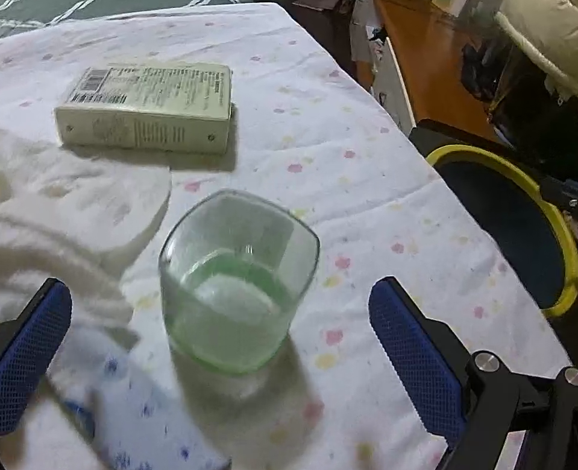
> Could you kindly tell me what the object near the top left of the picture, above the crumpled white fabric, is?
It is a small, pale rectangular box with printing on it.
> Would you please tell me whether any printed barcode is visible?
Yes, a printed barcode is visible.
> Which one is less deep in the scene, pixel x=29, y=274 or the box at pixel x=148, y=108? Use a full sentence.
Depth-wise, of pixel x=29, y=274 and the box at pixel x=148, y=108, the nearer is pixel x=29, y=274.
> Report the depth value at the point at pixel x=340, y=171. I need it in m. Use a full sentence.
The camera depth at the point at pixel x=340, y=171 is 0.257 metres.
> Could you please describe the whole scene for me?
A pale green, translucent cup-like container stands on a white cloth with a faint coloured pattern, with a small box, some crumpled white fabric and a blue-and-white item nearby. Dark gripper fingers reach in from both sides, and a dark round object with a yellow rim is at the right. A brown wooden surface is visible in the background.
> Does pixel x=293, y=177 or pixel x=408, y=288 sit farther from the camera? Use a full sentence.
In terms of distance to the camera, between pixel x=293, y=177 and pixel x=408, y=288 the larger belongs to pixel x=293, y=177.
